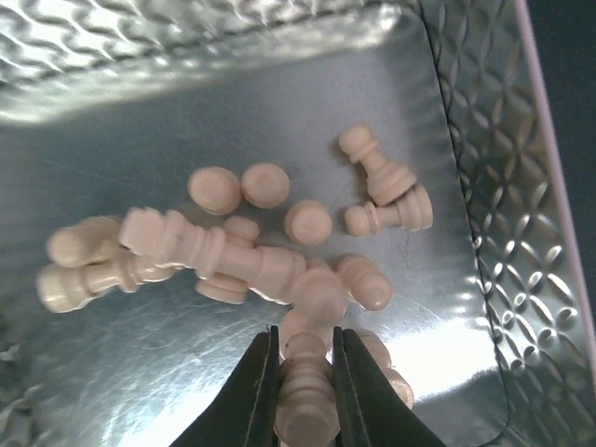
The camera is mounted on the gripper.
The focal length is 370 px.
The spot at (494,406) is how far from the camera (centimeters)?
14.2 centimeters

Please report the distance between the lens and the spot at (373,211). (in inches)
4.8 inches

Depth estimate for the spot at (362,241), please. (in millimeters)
135 millimeters

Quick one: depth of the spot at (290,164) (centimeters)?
13.1 centimeters

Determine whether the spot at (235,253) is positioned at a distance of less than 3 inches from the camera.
No

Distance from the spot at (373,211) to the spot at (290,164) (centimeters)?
3.4 centimeters

